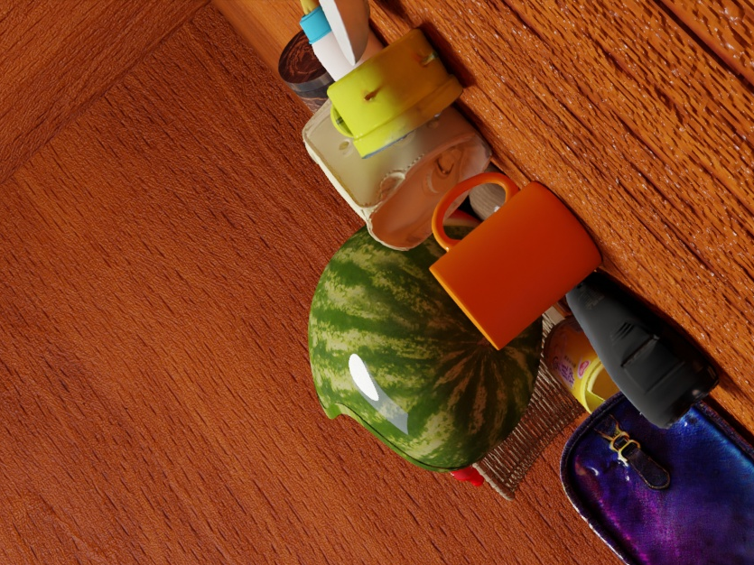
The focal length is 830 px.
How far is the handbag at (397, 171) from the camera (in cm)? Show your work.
Edges: (312, 116), (430, 235)
Actual size ≈ 13.1 cm
Size in pixels = √((430 - 312)² + (235 - 116)²) = 168 px
Distance = focal length · actual size / size in pixels = 830 · 13.1 / 168 = 64.7 cm
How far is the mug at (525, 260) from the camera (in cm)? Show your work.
Edges: (453, 188), (554, 304)
Actual size ≈ 11.0 cm
Size in pixels = √((554 - 453)² + (304 - 188)²) = 154 px
Distance = focal length · actual size / size in pixels = 830 · 11.0 / 154 = 59.3 cm
